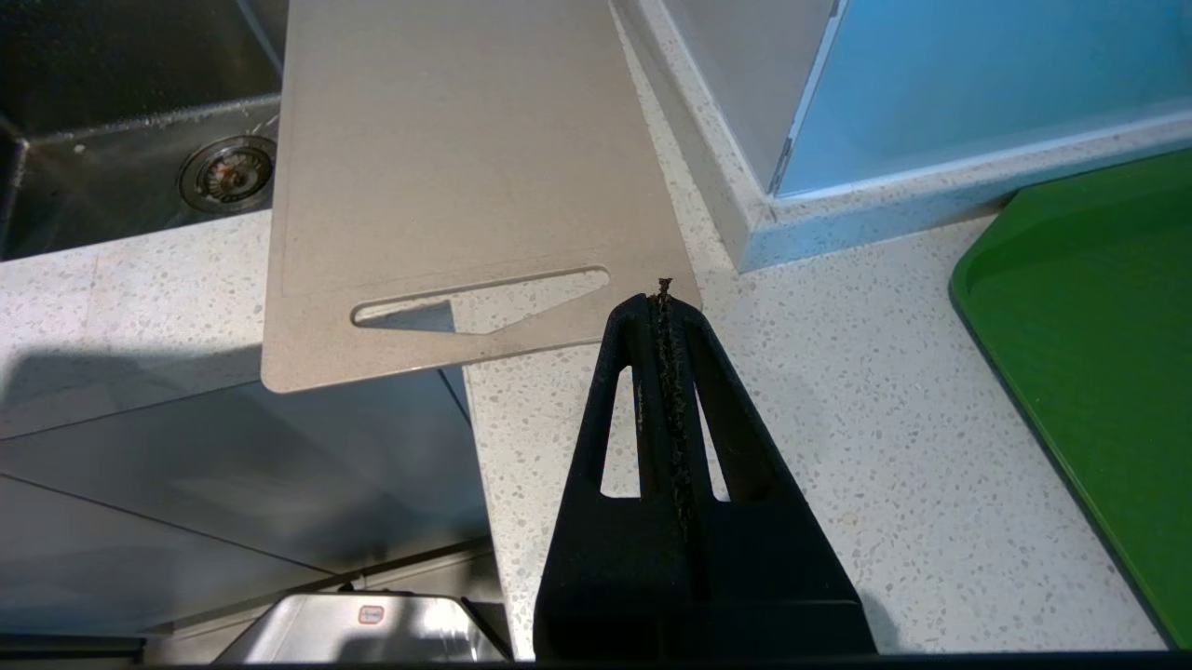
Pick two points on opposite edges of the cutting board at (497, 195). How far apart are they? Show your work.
Actual size ≈ 25.5 cm
Edges: (275, 195), (668, 195)
Size in the image = 668 - 275 = 393 px
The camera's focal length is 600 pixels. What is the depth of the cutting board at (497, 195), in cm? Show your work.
Depth = focal length * actual size / size in the image = 600 * 25.5 / 393 = 38.9 cm
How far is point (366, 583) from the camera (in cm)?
97.8
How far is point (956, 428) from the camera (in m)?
0.322
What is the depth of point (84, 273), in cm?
36.9
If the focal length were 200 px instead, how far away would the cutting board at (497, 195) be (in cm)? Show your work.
Depth = focal length * actual size / size in the image = 200 * 25.5 / 393 = 13.0 cm
